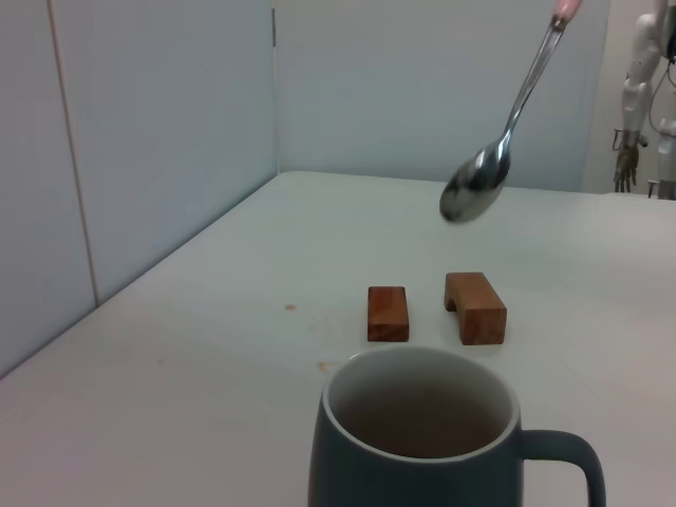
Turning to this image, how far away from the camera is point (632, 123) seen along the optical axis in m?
2.264

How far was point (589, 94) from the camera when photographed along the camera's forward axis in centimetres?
77.3

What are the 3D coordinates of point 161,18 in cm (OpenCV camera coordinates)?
(-15.0, -21.1, 57.4)

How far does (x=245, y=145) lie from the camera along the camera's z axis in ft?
2.528

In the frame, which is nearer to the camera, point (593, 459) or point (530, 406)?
point (593, 459)

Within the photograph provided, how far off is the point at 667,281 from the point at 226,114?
0.469 meters

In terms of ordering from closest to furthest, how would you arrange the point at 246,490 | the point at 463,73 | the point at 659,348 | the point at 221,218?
the point at 246,490, the point at 659,348, the point at 221,218, the point at 463,73

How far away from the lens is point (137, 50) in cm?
54.5

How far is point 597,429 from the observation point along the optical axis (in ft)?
1.245

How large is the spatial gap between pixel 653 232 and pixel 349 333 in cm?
36.7

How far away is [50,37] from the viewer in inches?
17.60

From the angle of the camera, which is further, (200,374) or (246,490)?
(200,374)

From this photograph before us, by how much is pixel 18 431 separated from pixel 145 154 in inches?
10.63

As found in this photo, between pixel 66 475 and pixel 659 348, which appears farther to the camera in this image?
pixel 659 348

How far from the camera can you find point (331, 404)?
274mm

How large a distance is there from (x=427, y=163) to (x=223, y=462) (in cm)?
57.1

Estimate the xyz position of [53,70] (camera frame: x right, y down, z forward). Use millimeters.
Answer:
(-194, -130, 454)

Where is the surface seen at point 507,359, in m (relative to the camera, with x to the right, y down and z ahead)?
(0.122, 0.072, 0.448)

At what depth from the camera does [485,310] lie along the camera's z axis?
17.80 inches

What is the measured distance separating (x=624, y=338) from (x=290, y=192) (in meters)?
0.440

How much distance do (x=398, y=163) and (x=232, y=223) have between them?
0.864 feet

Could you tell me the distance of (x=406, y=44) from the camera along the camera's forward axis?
31.22 inches

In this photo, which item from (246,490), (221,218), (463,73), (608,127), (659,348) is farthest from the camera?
(608,127)
